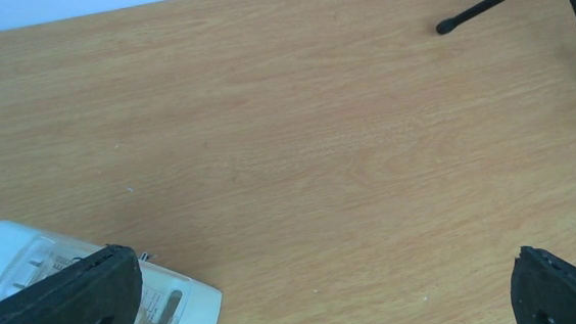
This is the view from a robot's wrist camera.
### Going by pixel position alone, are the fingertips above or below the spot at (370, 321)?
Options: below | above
above

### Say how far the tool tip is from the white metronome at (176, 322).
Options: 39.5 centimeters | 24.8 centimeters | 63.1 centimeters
24.8 centimeters

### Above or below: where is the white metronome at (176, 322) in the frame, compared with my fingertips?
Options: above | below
below

